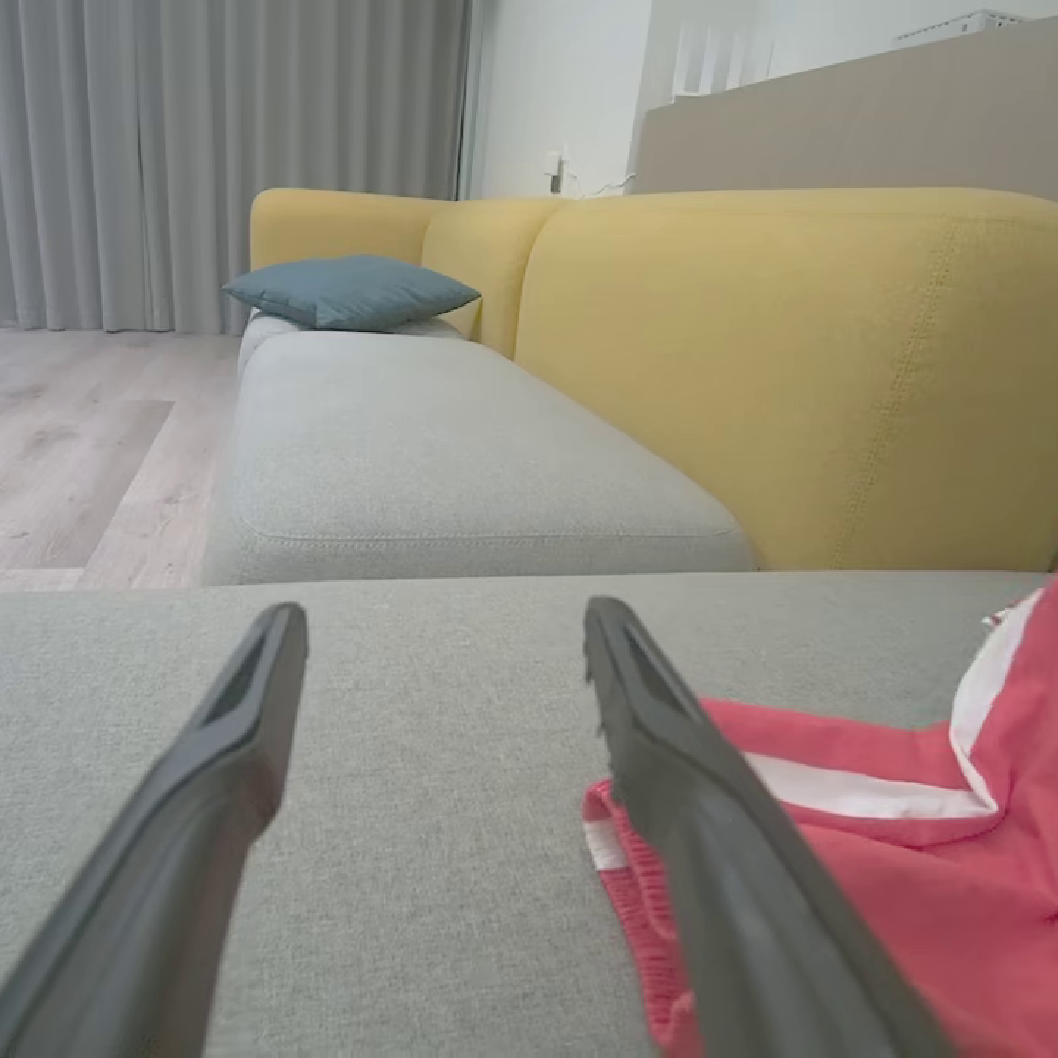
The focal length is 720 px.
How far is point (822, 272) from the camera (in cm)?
72.2
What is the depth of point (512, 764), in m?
0.317
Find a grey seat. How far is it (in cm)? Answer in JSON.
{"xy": [418, 465], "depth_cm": 75.3}
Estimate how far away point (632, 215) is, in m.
1.189
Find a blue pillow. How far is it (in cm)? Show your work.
Pixel: (365, 291)
Edges: (225, 287), (476, 297)
Apparent size = √((476 − 225)² + (297 − 287)²) = 251 px
Physical size ≈ 64.0 cm
Depth = focal length × physical size ÷ apparent size = 720 × 64.0 ÷ 251 = 183.6 cm
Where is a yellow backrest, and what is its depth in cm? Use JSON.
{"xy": [855, 347], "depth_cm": 67.5}
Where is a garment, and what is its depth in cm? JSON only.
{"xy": [1038, 832], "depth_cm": 24.7}
